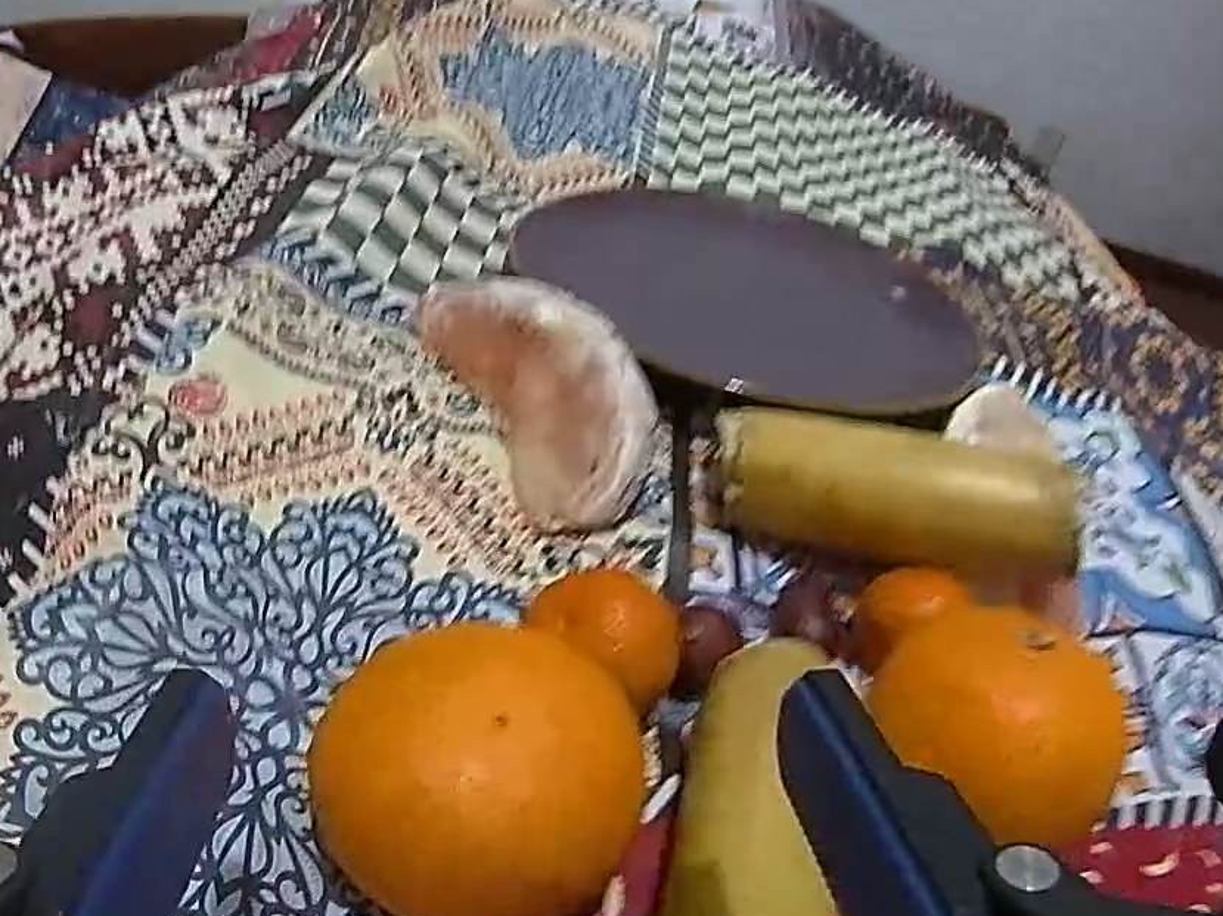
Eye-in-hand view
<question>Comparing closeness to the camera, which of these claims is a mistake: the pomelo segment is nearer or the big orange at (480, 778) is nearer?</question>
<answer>The pomelo segment is nearer</answer>
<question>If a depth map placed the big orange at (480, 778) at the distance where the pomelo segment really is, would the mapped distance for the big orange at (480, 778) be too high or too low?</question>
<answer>Too high</answer>
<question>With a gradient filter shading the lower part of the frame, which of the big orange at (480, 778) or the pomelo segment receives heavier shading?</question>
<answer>The big orange</answer>
